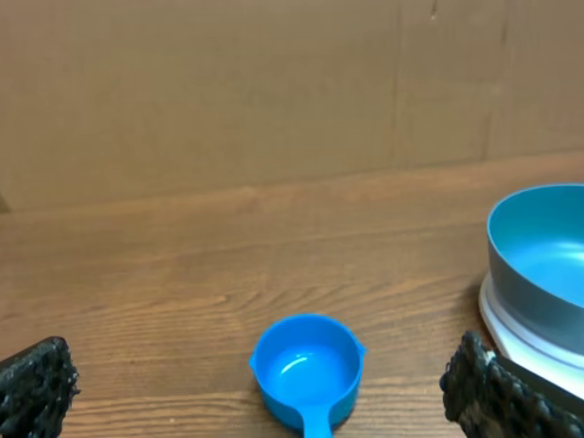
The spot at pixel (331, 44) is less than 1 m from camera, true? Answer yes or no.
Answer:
yes
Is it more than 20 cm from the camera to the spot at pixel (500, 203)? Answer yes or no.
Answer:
yes
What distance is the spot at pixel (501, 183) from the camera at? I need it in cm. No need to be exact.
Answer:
approx. 59 cm
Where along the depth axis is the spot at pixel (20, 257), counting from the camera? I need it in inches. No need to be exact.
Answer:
approx. 22 in
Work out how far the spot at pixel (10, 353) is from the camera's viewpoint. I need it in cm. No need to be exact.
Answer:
approx. 40 cm
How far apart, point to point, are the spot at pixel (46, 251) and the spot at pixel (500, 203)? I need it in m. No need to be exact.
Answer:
approx. 0.58 m
